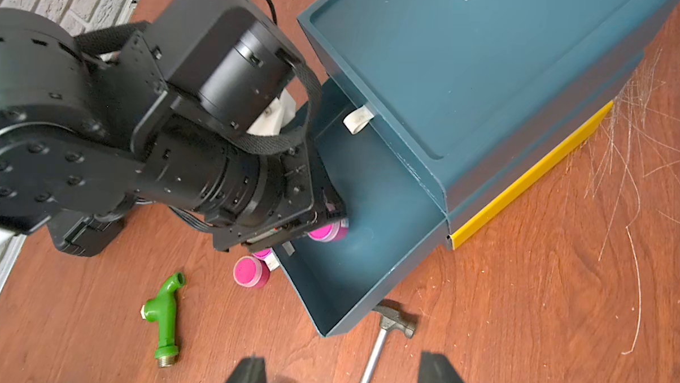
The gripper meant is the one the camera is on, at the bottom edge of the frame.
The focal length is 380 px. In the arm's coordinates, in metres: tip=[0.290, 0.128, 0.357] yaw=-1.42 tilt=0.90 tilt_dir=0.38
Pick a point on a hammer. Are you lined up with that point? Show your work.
Hammer: at (394, 320)
Spot straight below the gripper: (434, 349)
Error right in the picture: about -0.039 m
Error up in the picture: about 0.025 m
Picture right, in the arm's axes = (cos(yaw), sin(yaw)) = (cos(-1.42), sin(-1.42)) = (0.150, -0.989)
Picture up, in the arm's axes = (-sin(yaw), cos(yaw)) = (0.989, 0.150)
Move = error right * picture right + error up * picture up = -0.039 * (0.150, -0.989) + 0.025 * (0.989, 0.150) = (0.019, 0.042) m
Target = tip + move = (0.290, 0.128) + (0.019, 0.042) = (0.309, 0.170) m
Distance to move = sqrt(0.019^2 + 0.042^2) = 0.046 m
Lined up (within 0.02 m)? 0.046 >= 0.02, so no
